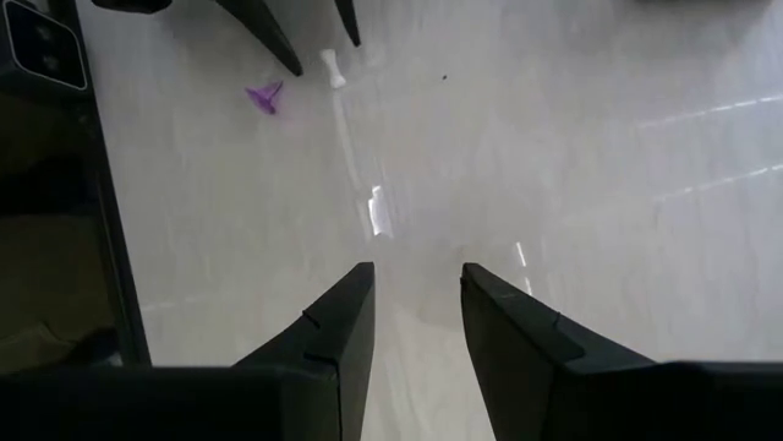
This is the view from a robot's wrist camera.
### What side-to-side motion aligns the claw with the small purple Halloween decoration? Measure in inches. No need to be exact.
About 4 inches left.

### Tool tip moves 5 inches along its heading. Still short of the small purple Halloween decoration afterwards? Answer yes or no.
yes

